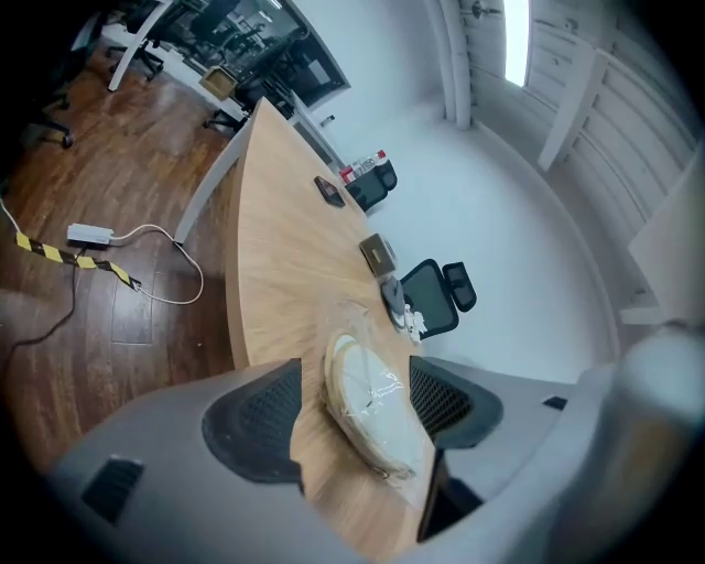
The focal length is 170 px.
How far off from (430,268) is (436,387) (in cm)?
108.9

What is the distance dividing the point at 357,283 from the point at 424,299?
2.861 feet

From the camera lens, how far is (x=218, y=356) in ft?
1.940

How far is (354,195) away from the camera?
59.46 inches

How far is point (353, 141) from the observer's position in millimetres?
2014

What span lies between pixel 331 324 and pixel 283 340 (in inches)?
3.02

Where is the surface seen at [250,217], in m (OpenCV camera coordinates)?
(-0.105, -0.063, 0.147)

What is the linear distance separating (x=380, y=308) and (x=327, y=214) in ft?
0.849

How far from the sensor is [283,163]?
0.873 ft

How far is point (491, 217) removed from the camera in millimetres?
1330

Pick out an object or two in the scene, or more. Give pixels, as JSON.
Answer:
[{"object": "bagged slipper", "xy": [372, 405]}]

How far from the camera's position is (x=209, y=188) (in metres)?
0.462

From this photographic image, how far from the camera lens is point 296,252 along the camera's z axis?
0.197 metres

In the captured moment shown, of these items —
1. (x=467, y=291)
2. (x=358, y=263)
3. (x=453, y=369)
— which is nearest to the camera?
(x=453, y=369)

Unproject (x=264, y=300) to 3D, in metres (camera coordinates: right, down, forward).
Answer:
(-0.074, 0.017, 0.127)

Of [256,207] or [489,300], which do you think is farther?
[489,300]

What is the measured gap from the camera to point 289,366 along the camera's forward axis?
0.255ft

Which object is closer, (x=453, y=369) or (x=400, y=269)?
(x=453, y=369)
